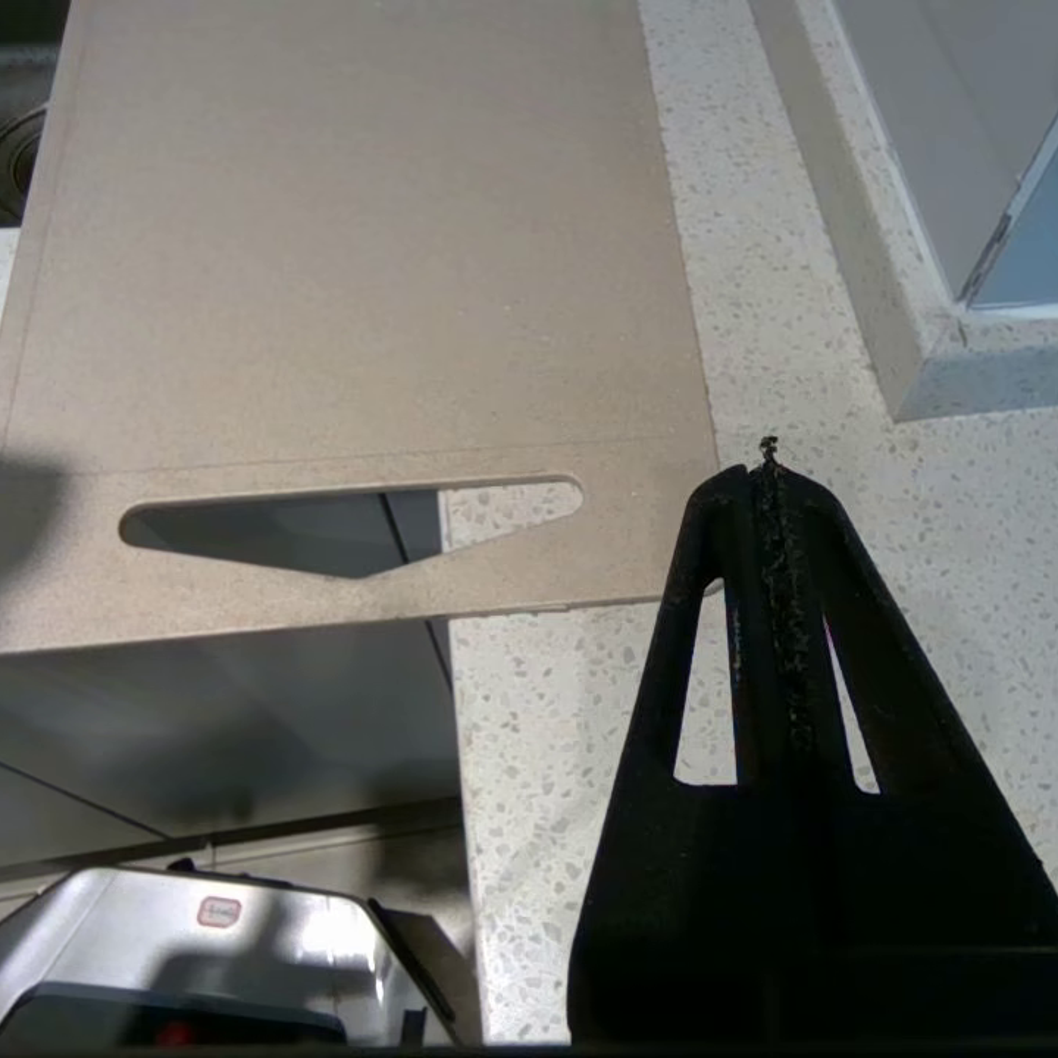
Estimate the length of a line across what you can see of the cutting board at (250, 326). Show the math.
Actual size: about 25.3 cm
Opposite edges: (3, 326), (692, 326)
Apparent size = 692 - 3 = 689 px
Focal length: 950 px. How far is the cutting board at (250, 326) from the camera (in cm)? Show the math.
Depth = focal length * actual size / apparent size = 950 * 25.3 / 689 = 34.9 cm
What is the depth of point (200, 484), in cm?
32.1
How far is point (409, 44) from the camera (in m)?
0.420
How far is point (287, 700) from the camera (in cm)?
64.1
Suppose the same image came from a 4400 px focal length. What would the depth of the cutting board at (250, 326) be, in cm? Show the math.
Depth = focal length * actual size / apparent size = 4400 * 25.3 / 689 = 161.6 cm
